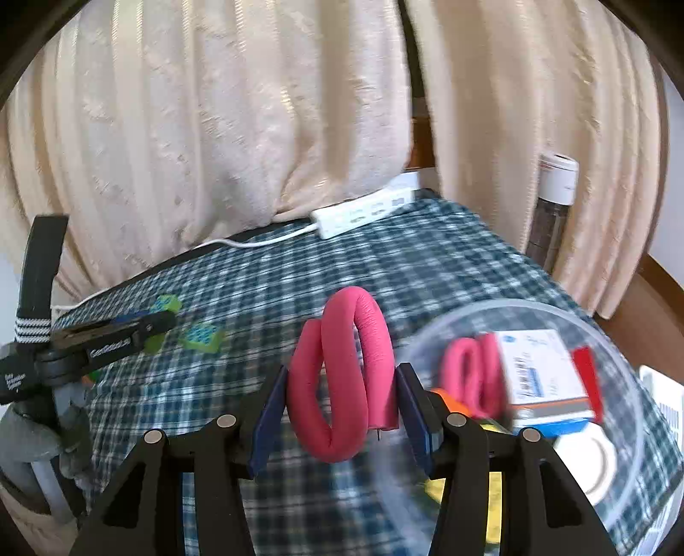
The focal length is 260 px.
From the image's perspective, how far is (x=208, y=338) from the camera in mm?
280

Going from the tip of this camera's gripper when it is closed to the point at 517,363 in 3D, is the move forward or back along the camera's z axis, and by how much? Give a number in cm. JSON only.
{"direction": "forward", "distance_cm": 3.4}

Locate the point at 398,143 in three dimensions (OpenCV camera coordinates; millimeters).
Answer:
(85, -245, 353)

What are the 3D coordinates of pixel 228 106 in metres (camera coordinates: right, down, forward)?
(-0.171, -0.288, 0.282)

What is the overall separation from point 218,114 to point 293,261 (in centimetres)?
26.2

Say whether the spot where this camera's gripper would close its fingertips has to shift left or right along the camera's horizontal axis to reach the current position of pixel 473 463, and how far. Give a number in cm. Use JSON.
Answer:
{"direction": "right", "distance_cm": 3.3}

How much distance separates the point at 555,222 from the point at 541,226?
0.148ft

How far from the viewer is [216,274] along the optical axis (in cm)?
40.3

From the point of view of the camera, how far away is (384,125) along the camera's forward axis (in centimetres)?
32.0

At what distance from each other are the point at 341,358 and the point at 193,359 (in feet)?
0.803

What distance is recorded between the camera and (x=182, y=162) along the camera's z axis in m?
0.376

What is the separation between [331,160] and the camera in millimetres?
426

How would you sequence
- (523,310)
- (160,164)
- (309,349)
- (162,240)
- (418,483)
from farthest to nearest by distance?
1. (162,240)
2. (160,164)
3. (523,310)
4. (418,483)
5. (309,349)

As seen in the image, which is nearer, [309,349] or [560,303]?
[309,349]

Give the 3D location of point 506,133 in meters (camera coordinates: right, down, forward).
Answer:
(0.292, -0.301, 0.334)

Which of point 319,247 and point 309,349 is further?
point 319,247

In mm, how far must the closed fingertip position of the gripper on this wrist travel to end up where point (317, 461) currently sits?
92

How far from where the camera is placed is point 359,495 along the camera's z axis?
144mm

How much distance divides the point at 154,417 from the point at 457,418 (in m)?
0.290

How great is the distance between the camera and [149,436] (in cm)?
5.8

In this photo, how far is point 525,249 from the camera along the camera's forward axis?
1.531 feet

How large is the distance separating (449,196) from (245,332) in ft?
1.557

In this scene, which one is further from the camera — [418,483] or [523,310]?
[523,310]

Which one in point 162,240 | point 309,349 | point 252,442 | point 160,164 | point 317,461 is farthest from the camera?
point 162,240

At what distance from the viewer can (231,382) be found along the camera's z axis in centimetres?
23.6

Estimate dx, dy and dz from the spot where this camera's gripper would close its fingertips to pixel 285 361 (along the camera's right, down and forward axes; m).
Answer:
(-0.057, 0.022, 0.116)

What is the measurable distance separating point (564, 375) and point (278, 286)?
331 mm
